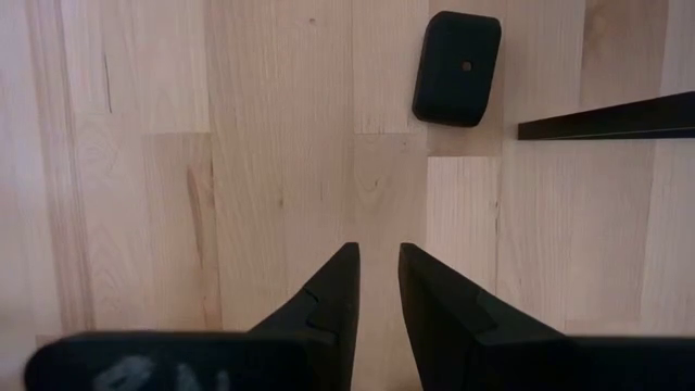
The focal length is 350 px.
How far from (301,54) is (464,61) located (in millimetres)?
100

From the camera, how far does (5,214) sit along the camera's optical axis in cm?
24.5

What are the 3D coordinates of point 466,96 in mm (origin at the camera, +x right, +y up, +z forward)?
(69, 57, 197)

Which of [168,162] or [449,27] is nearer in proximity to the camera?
[449,27]

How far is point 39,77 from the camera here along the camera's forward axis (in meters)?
0.230

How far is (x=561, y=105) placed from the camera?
221mm

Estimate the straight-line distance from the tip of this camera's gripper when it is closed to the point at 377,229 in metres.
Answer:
0.127

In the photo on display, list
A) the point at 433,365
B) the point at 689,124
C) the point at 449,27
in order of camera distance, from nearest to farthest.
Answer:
the point at 433,365, the point at 689,124, the point at 449,27

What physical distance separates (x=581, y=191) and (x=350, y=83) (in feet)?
0.551

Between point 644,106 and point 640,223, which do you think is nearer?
point 644,106

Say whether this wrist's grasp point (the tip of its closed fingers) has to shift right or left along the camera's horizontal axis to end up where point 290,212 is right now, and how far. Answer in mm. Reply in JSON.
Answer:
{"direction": "left", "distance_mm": 48}

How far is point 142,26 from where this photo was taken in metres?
0.223

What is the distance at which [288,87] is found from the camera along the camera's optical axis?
224 millimetres

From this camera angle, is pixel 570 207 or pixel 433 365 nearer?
pixel 433 365

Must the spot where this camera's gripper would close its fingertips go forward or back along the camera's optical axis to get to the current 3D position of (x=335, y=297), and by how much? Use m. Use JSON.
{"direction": "back", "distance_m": 0.044}

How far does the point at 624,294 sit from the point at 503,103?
0.514 feet

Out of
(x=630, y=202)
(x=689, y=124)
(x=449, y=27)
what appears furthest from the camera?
(x=630, y=202)

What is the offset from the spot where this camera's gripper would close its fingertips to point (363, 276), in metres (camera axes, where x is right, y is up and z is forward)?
(0.001, -0.037, 0.131)

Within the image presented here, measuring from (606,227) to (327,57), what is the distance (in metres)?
0.216

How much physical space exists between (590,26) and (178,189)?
0.285 metres

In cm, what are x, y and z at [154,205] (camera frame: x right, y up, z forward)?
(-13.2, -0.7, 23.9)

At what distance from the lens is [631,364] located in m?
0.033

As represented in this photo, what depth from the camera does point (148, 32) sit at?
0.731 ft

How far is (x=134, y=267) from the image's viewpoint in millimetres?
246

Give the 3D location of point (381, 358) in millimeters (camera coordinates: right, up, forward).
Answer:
(26, -117, 248)

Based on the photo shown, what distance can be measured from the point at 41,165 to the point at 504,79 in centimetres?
31.7

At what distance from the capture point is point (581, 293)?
23.7 cm
